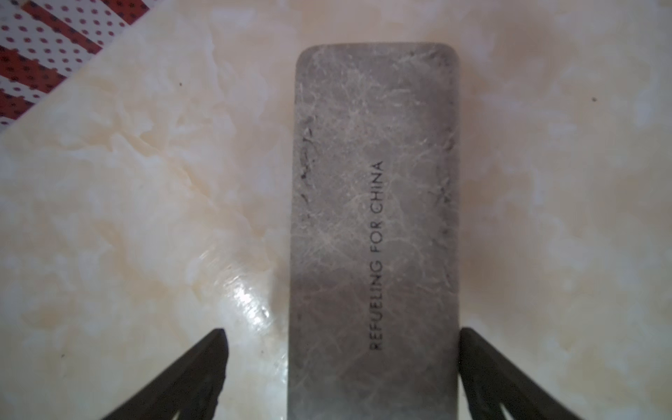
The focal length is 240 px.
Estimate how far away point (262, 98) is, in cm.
12.7
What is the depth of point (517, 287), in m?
0.121
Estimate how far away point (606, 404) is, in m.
0.118
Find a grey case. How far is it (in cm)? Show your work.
Pixel: (374, 328)
Opposite edges: (291, 230), (457, 232)
Size in pixels = sqrt((457 - 291)^2 + (232 - 230)^2) = 166 px
Real size ≈ 6.3 cm
Depth = focal length * real size / size in pixels = 240 * 6.3 / 166 = 9.1 cm
